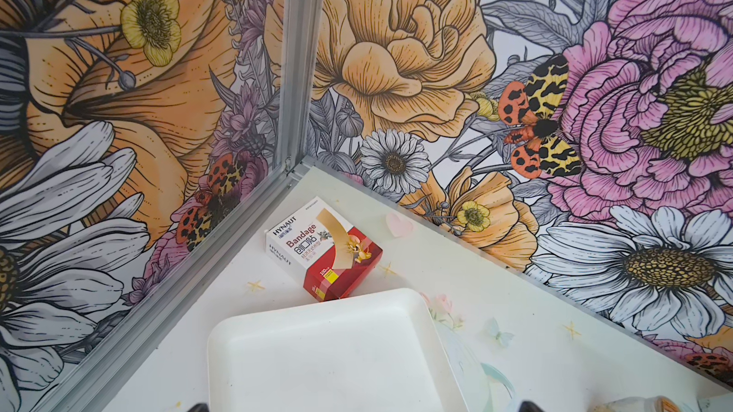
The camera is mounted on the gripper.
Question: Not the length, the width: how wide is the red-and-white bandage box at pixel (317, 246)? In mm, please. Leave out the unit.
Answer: 134

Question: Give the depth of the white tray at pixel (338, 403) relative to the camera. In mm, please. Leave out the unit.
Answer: 358

